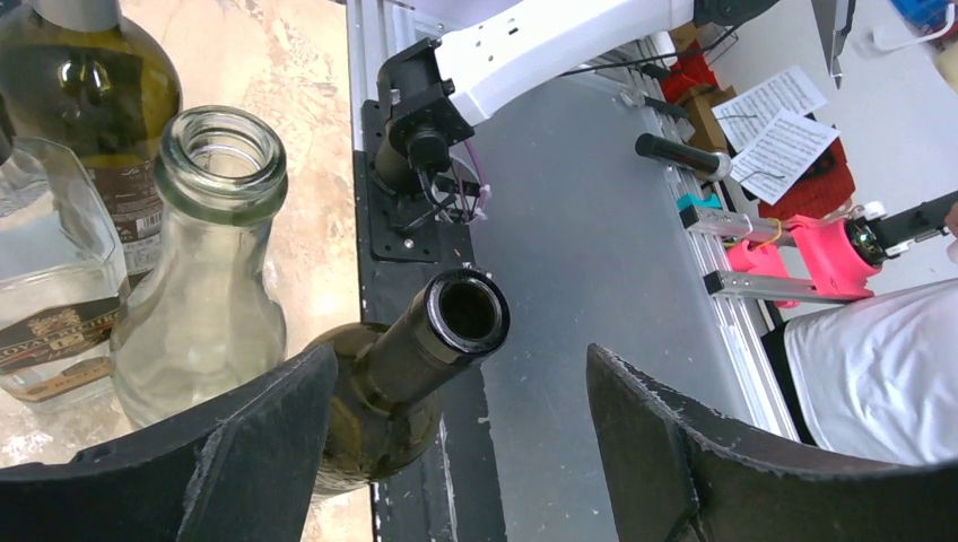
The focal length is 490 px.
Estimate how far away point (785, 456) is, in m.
0.07
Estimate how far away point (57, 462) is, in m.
0.30
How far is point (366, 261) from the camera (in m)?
0.46
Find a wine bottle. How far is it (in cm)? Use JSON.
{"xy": [403, 358], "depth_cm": 15.6}
